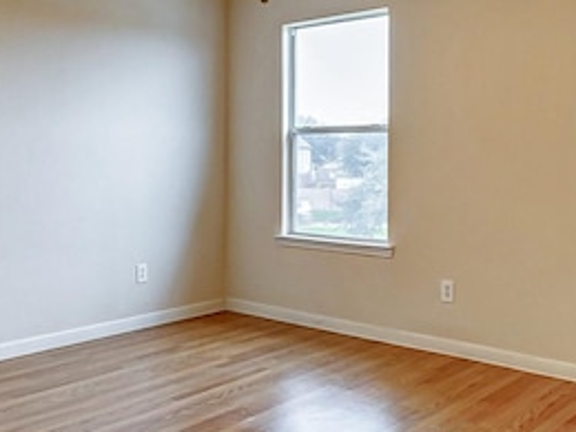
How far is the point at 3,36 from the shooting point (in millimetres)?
3833

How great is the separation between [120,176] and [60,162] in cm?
43

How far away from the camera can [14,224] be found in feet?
13.0

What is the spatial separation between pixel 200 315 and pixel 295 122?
152 centimetres

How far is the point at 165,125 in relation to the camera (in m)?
4.72

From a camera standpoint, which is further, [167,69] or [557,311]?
[167,69]

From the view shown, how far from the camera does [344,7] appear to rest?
14.3 ft

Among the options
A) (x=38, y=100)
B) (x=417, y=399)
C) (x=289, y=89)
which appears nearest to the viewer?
(x=417, y=399)

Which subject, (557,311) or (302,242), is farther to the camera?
(302,242)

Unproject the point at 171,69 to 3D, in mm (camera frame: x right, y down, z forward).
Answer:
(-795, -1011, 4730)

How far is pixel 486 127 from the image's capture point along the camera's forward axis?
150 inches

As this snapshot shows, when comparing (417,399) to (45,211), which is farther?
(45,211)

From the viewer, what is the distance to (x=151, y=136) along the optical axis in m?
4.65

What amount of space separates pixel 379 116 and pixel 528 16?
110 centimetres

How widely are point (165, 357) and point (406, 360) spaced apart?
135 centimetres

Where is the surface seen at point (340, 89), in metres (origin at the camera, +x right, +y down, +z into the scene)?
(0.35, -0.85, 4.56)

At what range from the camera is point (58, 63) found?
4.10 metres

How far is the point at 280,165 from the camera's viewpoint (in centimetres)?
485

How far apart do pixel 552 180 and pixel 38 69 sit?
2921 mm

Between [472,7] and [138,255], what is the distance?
2.60 m

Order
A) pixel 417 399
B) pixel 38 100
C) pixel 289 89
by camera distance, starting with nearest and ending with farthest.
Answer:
pixel 417 399, pixel 38 100, pixel 289 89

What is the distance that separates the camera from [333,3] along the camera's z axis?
14.5ft

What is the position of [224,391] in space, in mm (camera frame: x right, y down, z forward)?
(-301, 830, 3458)
